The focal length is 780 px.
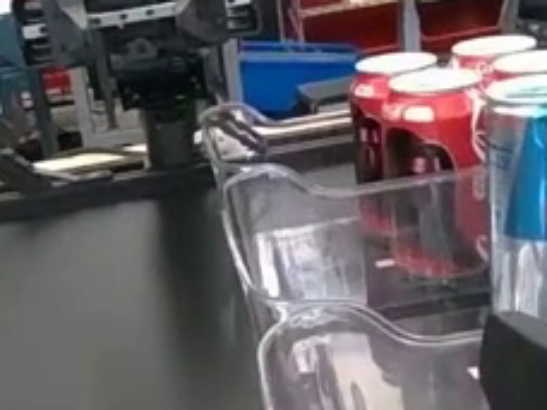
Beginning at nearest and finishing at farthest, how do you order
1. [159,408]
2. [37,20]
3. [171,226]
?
[159,408] → [37,20] → [171,226]

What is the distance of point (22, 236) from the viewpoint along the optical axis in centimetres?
70.0

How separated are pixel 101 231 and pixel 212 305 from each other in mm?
202

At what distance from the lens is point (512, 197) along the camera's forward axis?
1.331ft

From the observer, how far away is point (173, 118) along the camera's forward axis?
74.0 centimetres

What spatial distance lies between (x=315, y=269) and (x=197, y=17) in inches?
8.08

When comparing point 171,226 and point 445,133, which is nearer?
point 445,133

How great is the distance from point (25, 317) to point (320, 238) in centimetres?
22.4

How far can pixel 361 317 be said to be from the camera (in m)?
0.49

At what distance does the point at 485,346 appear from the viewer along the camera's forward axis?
114mm

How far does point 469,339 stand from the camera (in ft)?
1.35

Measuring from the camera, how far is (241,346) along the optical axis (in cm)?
47.7

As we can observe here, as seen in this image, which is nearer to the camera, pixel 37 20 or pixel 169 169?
pixel 37 20

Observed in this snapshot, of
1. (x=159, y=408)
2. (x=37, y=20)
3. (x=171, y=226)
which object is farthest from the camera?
(x=171, y=226)

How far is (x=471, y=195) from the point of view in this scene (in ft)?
1.56

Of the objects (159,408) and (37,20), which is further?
(37,20)

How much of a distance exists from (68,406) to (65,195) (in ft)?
1.15

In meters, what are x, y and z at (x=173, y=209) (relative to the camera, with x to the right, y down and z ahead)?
(-0.095, 0.004, 0.730)

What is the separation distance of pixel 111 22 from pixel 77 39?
0.090ft

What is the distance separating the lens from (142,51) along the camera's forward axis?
579 millimetres

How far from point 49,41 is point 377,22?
2.89 meters

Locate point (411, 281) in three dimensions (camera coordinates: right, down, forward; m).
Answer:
(0.081, 0.046, 0.489)

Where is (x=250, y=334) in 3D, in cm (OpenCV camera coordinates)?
(-1.6, 8.1, 49.2)
